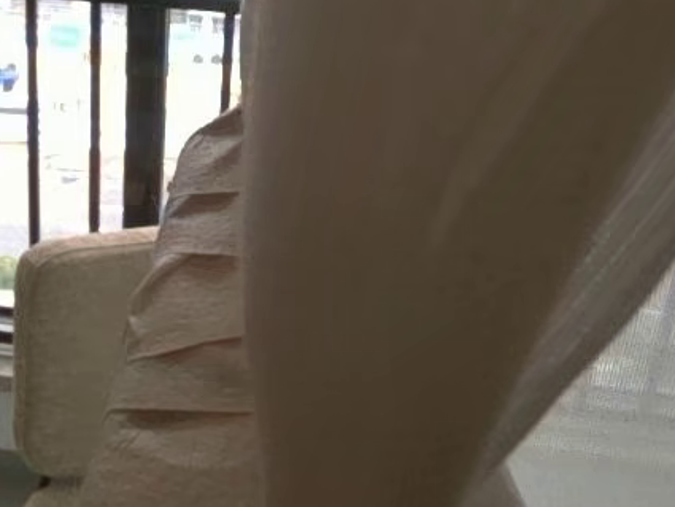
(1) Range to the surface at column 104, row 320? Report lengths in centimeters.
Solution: 146
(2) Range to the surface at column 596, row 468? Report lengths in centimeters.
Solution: 197
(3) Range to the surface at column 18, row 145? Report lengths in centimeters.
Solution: 186
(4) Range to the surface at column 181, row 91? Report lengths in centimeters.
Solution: 180
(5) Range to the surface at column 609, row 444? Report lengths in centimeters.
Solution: 197
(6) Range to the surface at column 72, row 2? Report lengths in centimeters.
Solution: 174
